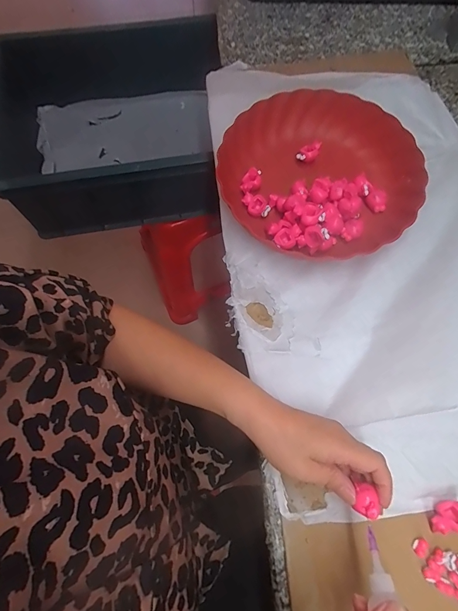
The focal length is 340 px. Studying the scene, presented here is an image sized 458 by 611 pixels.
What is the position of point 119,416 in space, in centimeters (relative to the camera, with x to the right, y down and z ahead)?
(-7.9, 7.9, 24.6)

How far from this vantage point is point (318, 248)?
40.3 centimetres

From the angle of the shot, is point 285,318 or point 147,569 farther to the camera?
point 285,318

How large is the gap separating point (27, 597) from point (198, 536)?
0.276 meters

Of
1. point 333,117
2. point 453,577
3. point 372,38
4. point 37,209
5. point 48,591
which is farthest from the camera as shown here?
point 37,209

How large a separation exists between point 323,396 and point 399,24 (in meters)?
0.607

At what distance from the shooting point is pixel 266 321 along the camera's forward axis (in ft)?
1.290

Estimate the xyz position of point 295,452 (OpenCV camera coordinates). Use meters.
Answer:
(0.056, 0.124, 0.290)

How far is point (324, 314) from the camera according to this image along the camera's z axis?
15.30 inches

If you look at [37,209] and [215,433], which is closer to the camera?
[215,433]

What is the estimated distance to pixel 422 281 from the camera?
15.03 inches

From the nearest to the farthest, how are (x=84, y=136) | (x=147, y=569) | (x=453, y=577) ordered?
(x=147, y=569) → (x=453, y=577) → (x=84, y=136)

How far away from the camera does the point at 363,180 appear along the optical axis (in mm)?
426

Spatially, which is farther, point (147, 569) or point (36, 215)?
point (36, 215)

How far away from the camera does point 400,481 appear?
33.4 cm

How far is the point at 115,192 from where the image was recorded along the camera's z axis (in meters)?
0.617

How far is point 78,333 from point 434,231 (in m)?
0.410

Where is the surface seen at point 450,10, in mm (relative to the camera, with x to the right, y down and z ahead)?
(362, -481, 560)

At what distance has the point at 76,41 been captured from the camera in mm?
698

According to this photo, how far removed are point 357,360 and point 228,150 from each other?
29.5 centimetres

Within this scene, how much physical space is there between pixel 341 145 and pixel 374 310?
245mm

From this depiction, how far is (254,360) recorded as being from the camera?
377mm

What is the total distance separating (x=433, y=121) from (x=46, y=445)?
0.583 metres
